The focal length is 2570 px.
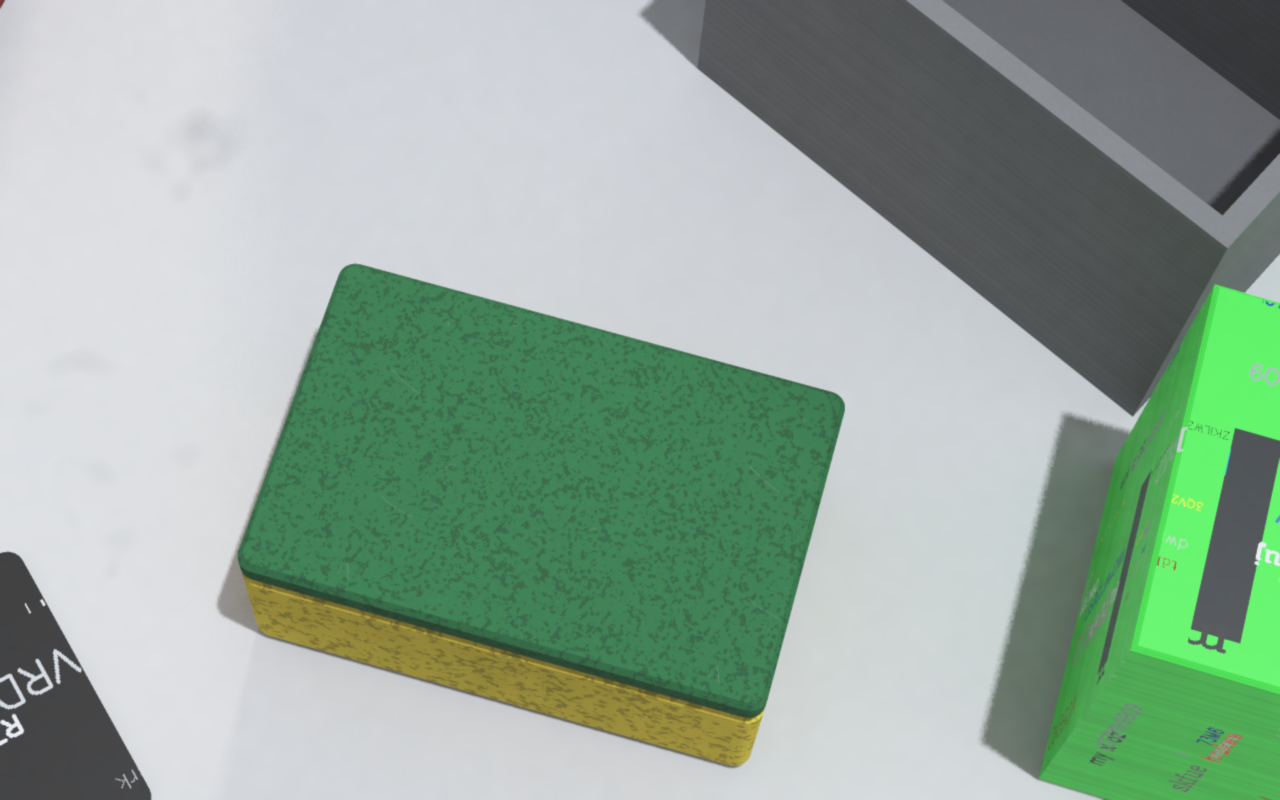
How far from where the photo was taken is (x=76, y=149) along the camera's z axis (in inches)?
18.96

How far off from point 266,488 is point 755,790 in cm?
9.8

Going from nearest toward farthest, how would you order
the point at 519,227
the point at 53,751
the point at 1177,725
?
the point at 1177,725 < the point at 53,751 < the point at 519,227

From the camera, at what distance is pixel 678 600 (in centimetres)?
41.3

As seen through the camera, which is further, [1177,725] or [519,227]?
[519,227]

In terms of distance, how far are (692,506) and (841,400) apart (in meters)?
0.032

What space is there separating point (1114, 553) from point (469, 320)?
0.375 feet

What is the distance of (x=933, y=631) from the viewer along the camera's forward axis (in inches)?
17.77

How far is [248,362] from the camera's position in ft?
1.529

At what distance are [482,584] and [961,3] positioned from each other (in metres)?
0.163

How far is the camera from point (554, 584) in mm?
414

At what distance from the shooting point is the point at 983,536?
1.505 feet

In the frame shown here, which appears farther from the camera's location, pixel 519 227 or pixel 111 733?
pixel 519 227

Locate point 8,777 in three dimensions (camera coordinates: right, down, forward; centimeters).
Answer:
(-10.7, 6.4, 43.3)

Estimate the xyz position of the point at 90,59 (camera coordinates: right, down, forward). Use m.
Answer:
(-0.105, -0.065, 0.489)

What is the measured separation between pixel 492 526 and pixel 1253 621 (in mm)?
122

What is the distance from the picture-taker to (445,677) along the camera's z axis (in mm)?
437

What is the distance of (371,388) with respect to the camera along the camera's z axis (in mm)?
426

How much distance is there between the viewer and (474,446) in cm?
42.2

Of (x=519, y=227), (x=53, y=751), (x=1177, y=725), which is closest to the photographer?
(x=1177, y=725)

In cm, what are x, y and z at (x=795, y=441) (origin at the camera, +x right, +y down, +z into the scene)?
(2.6, 0.7, 42.5)

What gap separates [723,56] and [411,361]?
0.096 metres
